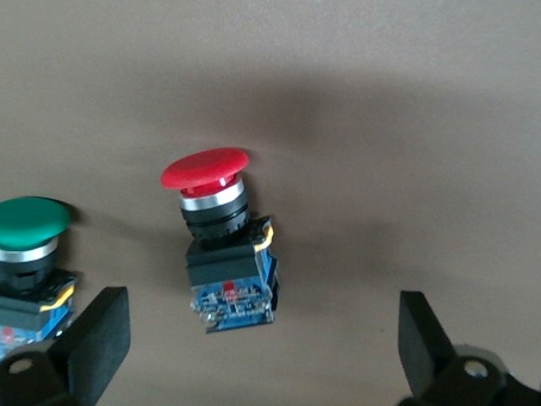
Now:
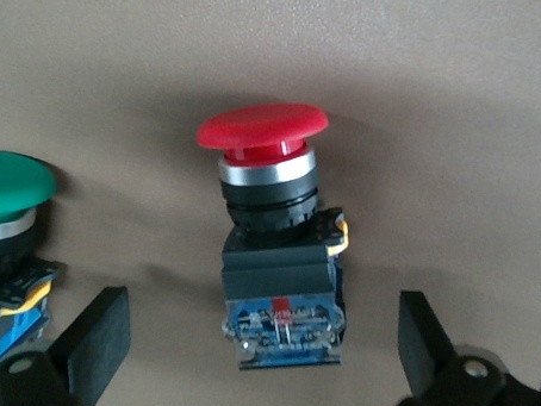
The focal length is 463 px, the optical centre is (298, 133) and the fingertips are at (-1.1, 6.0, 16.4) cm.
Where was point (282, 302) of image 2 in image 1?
[229, 284]
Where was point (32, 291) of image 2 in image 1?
[61, 292]
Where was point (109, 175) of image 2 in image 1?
[107, 207]
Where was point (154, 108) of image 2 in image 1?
[134, 158]
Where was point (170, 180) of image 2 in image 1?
[151, 206]
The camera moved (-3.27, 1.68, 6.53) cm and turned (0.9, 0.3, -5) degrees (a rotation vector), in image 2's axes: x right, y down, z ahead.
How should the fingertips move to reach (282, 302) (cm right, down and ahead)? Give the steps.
Match in image 1: (229, 284)
Lens distortion: small
Corrected for the turn = (229, 284) rotated by (-0.9, -0.3, 5) degrees = (213, 285)
Parallax in x = 213 − 282 = -69 px
Pixels from centre = 213 − 298 = -85 px
Depth = (focal length × move right − pixels from centre × move ahead) / parallax = (463 × (-3.27) − (-85) × 6.53) / (-69) = (-1514.01 − (-555.05)) / (-69) = -958.96 / (-69) = 13.9 cm
Right of the camera = (x − centre x) × depth / focal length = (282 − 298) × 13.9 / 463 = -0.5 cm
Down from the camera = (y − centre y) × depth / focal length = (302 − 133) × 13.9 / 463 = 5.1 cm
From the fingertips = (right, down, depth) − fingertips = (-0.5, 5.1, 13.9) − (-1.1, 6.0, 16.4) = (0.6, -0.9, -2.5) cm
Would closing now pinch that exact spot? maybe
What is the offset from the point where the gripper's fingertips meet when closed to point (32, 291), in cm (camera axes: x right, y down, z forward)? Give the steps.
Match in image 1: (61, 292)
Lens distortion: small
Corrected for the turn = (61, 292) rotated by (-0.9, -0.3, 5) degrees = (43, 279)
Parallax in y = 279 − 291 = -12 px
Pixels from centre = 279 − 133 = 146 px
Depth = (focal length × move down − pixels from centre × move ahead) / parallax = (463 × 1.68 − 146 × 6.53) / (-12) = (777.84 − 953.38) / (-12) = -175.54 / (-12) = 14.6 cm
Right of the camera = (x − centre x) × depth / focal length = (32 − 298) × 14.6 / 463 = -8.4 cm
Down from the camera = (y − centre y) × depth / focal length = (291 − 133) × 14.6 / 463 = 5.0 cm
From the fingertips = (right, down, depth) − fingertips = (-8.4, 5.0, 14.6) − (-1.1, 6.0, 16.4) = (-7.3, -1.0, -1.8) cm
Would closing now pinch that exact spot? no
